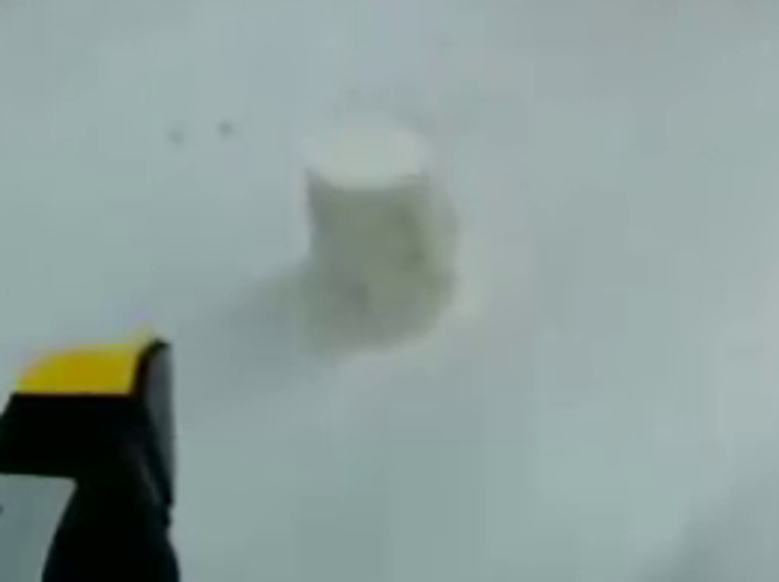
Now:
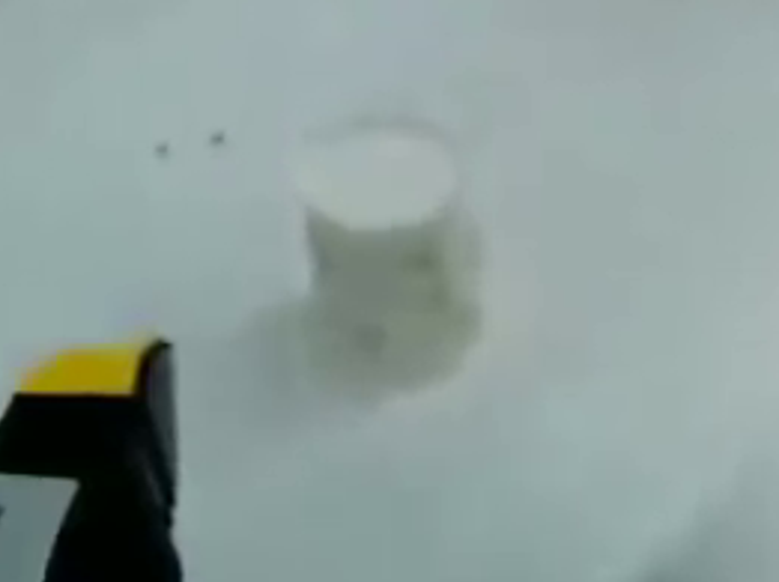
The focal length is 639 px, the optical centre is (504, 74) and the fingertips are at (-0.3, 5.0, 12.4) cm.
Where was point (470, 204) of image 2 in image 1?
[458, 199]
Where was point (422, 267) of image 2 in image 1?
[413, 257]
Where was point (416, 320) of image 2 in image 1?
[408, 308]
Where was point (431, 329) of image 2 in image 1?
[423, 317]
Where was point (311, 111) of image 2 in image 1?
[309, 111]
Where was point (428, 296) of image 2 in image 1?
[420, 285]
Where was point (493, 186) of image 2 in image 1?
[481, 183]
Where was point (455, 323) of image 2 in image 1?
[446, 311]
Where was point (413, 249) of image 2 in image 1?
[405, 240]
